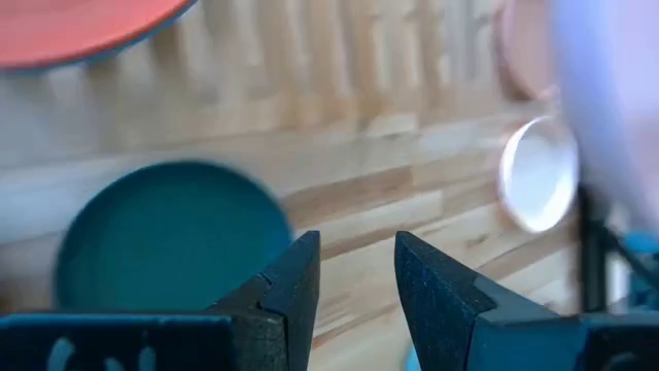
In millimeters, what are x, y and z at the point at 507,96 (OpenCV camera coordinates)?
(275, -144, 519)

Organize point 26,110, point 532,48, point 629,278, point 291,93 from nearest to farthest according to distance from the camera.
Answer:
point 26,110, point 291,93, point 532,48, point 629,278

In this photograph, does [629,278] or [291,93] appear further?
[629,278]

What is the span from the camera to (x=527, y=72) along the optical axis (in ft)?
1.767

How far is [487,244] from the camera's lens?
527 millimetres

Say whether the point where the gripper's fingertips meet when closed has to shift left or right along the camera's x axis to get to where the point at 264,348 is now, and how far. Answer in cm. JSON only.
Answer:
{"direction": "left", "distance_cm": 1.9}

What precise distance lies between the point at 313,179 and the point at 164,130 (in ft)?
0.520

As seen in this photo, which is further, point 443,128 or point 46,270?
point 443,128

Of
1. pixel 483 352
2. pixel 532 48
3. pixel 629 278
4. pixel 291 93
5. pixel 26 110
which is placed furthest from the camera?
pixel 629 278

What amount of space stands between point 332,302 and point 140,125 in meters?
0.280

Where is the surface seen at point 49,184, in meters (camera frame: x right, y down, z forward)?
(-0.230, -0.003, 0.270)

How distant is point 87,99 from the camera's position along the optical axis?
276 millimetres

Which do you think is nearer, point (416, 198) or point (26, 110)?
point (26, 110)

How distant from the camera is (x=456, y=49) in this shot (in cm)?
46.3

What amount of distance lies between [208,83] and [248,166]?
3.45 inches

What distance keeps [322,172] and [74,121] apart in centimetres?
23.4

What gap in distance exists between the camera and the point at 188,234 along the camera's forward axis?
315mm

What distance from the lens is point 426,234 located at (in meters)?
0.465

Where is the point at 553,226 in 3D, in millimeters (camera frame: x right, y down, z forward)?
(410, 69, 610)

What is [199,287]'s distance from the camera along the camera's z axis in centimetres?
32.4

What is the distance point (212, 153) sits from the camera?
326 millimetres

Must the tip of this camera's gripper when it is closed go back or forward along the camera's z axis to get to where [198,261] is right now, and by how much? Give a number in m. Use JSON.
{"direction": "forward", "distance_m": 0.212}

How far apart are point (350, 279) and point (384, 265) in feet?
0.171

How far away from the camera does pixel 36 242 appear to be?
0.268 m

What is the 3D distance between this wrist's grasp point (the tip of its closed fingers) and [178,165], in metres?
0.230

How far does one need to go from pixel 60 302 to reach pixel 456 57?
51.8cm

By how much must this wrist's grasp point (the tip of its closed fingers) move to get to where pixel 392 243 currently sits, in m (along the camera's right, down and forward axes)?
(0.071, 0.053, 0.329)
